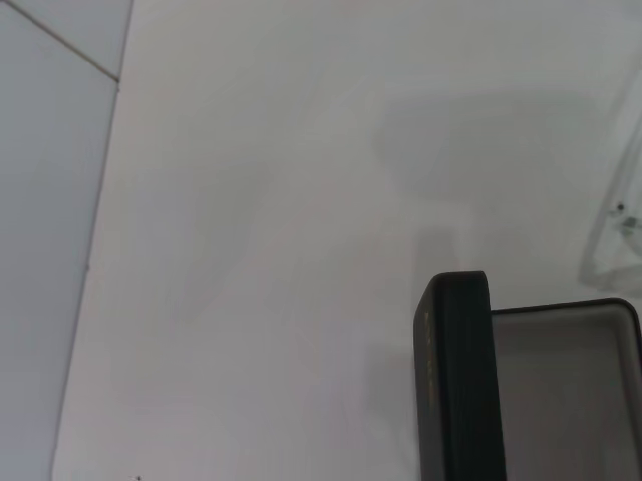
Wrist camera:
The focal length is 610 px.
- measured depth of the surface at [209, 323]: 366mm
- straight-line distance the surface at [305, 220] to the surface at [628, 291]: 170mm
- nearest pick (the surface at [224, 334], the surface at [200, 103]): the surface at [224, 334]
